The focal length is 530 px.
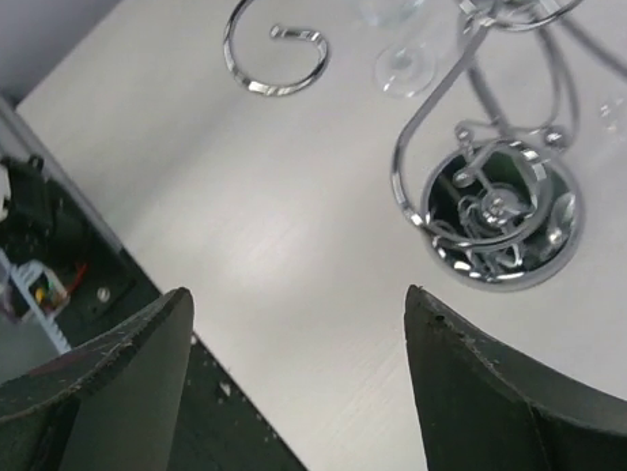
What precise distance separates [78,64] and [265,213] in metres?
0.380

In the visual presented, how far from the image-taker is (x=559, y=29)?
54.9cm

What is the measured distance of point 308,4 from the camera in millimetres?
648

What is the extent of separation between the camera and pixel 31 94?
73.7cm

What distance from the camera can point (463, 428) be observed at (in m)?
0.097

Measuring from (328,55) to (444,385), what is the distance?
552 mm

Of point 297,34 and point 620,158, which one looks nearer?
point 620,158

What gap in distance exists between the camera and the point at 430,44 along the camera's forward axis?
0.585 metres

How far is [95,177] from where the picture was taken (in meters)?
0.659

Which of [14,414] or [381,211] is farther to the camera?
[381,211]

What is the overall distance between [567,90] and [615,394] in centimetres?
28.9

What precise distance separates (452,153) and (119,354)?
483mm

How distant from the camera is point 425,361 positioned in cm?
12.5

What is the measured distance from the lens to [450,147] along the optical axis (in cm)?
54.3

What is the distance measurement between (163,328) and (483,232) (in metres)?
0.420

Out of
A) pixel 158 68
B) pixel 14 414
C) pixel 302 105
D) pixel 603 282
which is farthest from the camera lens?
pixel 158 68

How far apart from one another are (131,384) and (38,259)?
1.774ft

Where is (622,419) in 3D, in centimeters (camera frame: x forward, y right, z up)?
(6.4, 3.7, -2.2)

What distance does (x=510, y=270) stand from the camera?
47.7cm

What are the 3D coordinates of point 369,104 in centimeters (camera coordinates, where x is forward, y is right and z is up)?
(58.3, 6.1, 14.4)

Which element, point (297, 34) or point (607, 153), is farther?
point (297, 34)

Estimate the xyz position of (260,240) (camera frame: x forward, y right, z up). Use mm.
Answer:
(570, -57, -5)

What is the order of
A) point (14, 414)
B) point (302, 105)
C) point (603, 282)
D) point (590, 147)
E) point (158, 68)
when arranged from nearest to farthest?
point (14, 414)
point (603, 282)
point (590, 147)
point (302, 105)
point (158, 68)
